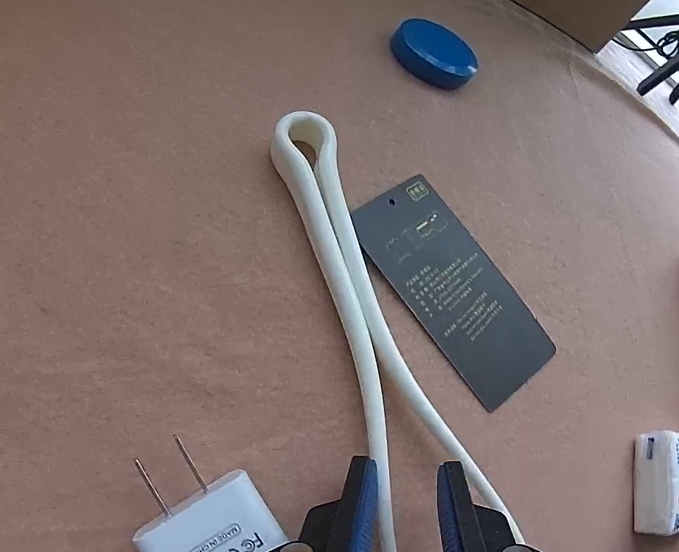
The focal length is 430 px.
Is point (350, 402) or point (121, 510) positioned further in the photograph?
point (350, 402)

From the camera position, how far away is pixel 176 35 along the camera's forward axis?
169 millimetres

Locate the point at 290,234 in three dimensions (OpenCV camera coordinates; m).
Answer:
(-0.017, -0.015, 0.151)

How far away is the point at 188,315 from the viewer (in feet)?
0.421

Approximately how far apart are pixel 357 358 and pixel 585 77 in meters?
0.340

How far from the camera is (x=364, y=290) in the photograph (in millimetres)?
144

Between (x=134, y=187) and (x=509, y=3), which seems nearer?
(x=134, y=187)

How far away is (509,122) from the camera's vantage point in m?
0.229

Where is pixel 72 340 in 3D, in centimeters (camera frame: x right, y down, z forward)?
(-8.2, 1.5, 11.3)

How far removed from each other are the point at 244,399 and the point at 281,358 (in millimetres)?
17

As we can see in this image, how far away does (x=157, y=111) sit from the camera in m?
0.152

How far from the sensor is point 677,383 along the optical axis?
0.211 metres

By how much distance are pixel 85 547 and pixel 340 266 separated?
0.120 m

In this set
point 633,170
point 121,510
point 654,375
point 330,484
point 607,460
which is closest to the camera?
point 121,510

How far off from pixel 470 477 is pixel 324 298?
80 millimetres

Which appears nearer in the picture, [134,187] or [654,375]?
[134,187]

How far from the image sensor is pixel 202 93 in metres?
0.161

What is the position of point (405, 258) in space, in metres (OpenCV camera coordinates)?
(0.025, -0.007, 0.164)

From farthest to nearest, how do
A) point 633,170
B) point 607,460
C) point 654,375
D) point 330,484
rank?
1. point 633,170
2. point 654,375
3. point 607,460
4. point 330,484

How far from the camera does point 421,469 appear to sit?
134 millimetres

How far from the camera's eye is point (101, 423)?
4.23 inches

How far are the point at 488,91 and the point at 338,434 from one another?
0.695 ft

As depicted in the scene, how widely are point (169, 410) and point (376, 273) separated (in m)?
0.085
